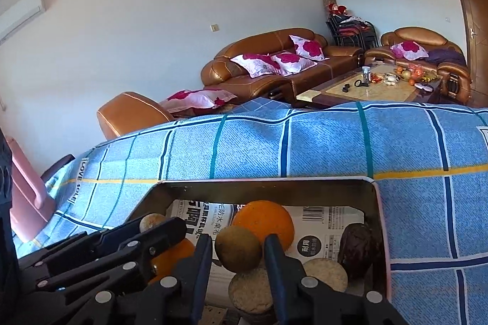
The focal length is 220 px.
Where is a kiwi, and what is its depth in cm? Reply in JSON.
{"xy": [238, 248], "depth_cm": 10.7}
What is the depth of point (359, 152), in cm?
17.1
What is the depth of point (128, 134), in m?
0.340
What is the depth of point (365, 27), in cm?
236.2
